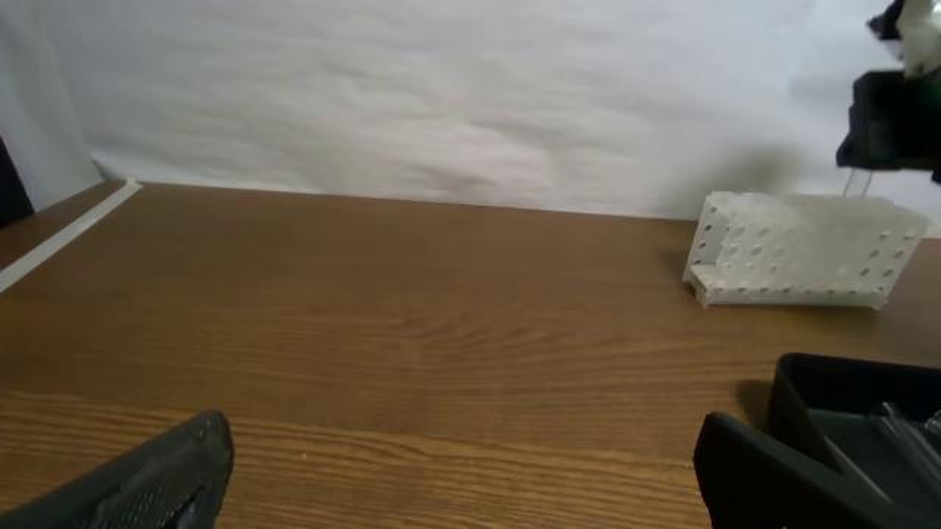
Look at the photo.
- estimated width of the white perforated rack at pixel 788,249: 10 centimeters
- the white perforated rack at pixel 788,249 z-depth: 42 centimeters
